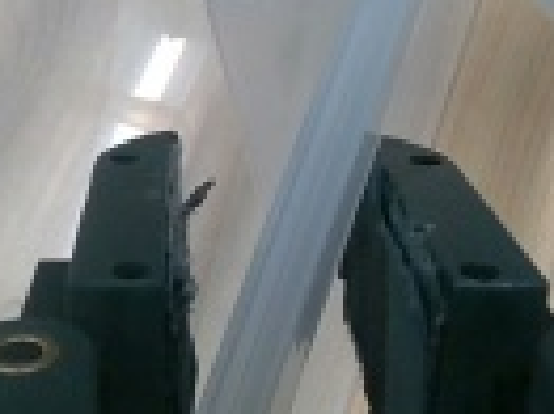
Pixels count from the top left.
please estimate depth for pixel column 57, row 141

20.5 centimeters

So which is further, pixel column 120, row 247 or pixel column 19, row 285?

Pixel column 19, row 285

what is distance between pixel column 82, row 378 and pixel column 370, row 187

4.3 centimeters

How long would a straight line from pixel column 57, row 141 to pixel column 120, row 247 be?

12.4 centimeters

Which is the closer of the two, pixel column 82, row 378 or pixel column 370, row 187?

Pixel column 82, row 378

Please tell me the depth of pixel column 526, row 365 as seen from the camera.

8.2 centimeters

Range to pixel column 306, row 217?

9.8 centimeters

